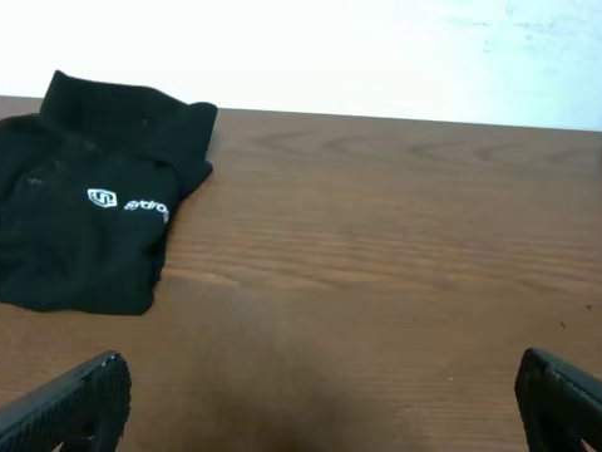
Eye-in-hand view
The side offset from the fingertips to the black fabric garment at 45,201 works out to twenty-two centimetres to the left.
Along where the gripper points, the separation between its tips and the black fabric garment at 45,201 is twenty-three centimetres.
